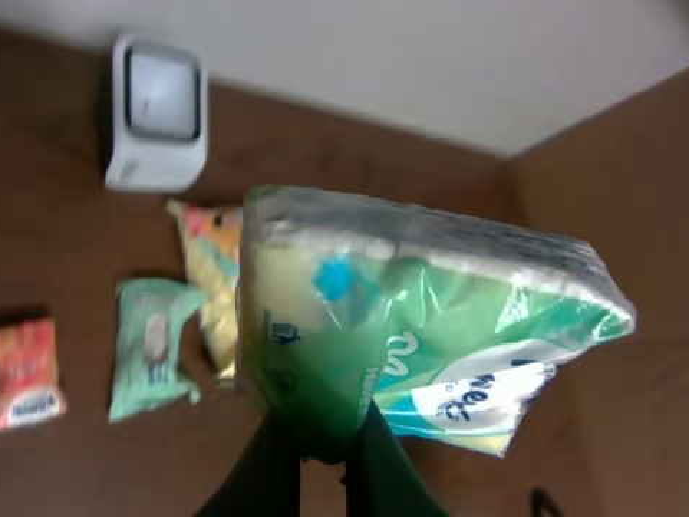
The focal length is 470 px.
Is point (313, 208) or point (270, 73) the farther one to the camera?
point (270, 73)

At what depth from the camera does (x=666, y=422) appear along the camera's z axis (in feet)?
2.66

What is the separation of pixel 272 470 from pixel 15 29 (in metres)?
0.52

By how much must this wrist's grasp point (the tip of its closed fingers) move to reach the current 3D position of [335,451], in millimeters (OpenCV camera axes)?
(5, -1, -16)

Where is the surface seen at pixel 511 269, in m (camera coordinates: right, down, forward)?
(0.031, 0.002, 0.088)

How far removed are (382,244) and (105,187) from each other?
432 mm

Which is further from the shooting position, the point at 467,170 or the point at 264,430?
the point at 467,170

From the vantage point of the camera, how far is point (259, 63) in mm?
552

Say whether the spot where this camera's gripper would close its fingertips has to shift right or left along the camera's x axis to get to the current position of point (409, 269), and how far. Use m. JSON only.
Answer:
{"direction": "right", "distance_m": 0.018}

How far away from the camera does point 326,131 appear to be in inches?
26.39

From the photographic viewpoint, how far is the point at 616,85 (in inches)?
31.45

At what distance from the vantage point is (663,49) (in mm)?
713

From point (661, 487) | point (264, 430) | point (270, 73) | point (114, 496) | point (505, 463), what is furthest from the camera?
point (661, 487)

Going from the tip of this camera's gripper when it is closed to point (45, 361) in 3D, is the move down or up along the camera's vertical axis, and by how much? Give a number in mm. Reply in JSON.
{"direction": "down", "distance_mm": 44}

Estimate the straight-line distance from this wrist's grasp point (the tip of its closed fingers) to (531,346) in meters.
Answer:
0.05

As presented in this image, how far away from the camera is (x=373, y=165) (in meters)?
0.72

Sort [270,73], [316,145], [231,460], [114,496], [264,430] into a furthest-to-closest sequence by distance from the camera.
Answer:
[316,145] > [270,73] > [231,460] > [114,496] > [264,430]

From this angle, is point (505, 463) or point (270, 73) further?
point (505, 463)

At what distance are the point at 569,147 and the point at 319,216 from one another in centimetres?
96.8

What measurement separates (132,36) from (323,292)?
41.9 centimetres

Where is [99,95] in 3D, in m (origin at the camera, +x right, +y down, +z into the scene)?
(-0.248, -0.166, 0.456)

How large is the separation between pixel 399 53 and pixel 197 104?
0.924 feet

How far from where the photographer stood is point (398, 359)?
3.66 inches

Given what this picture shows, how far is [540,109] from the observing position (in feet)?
2.73

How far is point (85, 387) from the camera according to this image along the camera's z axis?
37.9 centimetres

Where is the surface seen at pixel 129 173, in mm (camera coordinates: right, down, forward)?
(-200, -80, 422)

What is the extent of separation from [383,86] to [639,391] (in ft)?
2.24
